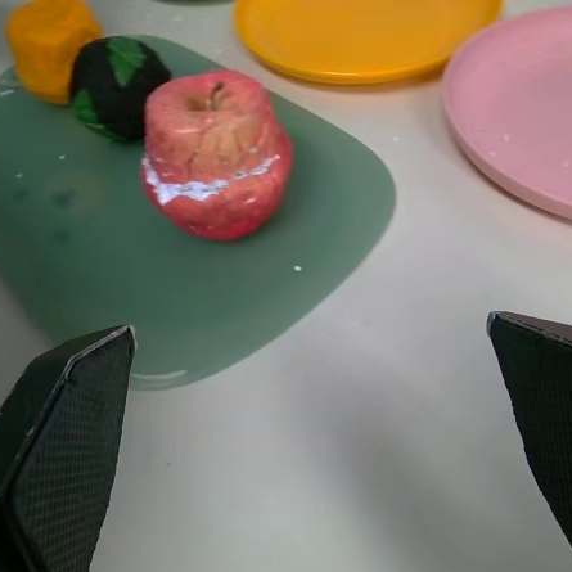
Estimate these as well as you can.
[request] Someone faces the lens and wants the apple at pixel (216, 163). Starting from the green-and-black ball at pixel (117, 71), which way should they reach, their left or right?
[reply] Left.
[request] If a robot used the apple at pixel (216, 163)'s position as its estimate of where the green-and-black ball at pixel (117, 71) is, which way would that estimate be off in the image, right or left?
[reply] Right.
